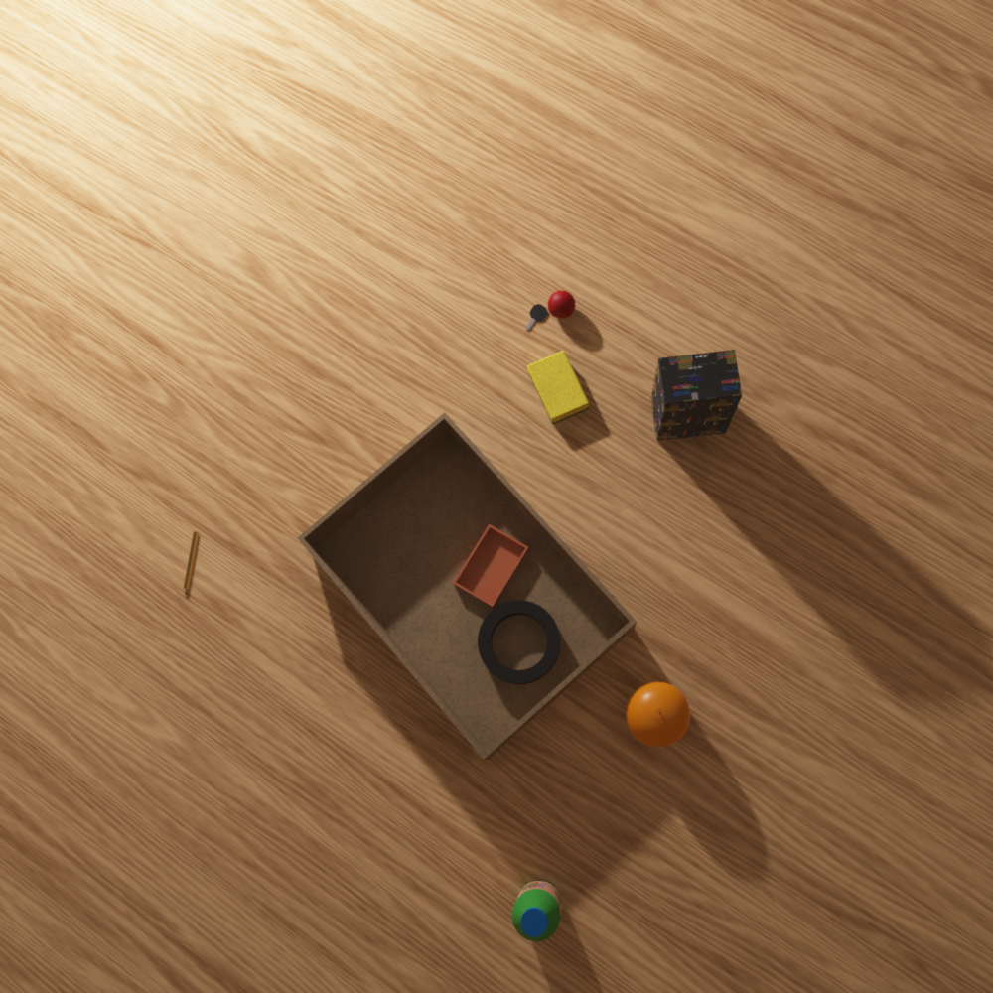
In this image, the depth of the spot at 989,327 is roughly 154 cm.
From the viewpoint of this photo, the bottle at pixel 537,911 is 123 cm away.
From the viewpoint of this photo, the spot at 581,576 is 149 cm away.
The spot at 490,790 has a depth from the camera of 144 cm.
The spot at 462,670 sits 148 cm from the camera.
